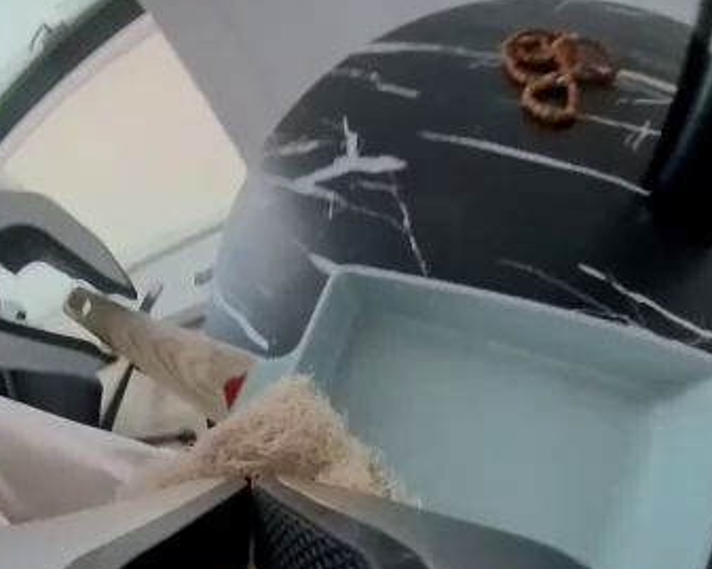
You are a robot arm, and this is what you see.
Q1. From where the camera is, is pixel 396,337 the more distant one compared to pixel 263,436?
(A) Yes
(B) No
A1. A

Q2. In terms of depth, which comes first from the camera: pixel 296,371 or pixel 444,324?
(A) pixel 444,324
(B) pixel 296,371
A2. B

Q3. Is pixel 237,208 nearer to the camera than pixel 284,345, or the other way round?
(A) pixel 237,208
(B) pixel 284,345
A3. B

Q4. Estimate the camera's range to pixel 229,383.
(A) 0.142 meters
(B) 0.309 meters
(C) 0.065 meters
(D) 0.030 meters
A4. A

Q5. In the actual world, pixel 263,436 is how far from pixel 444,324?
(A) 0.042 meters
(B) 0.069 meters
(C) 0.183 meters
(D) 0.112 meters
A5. D

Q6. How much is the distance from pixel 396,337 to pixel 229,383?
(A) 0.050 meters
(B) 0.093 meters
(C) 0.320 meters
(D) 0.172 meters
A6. B

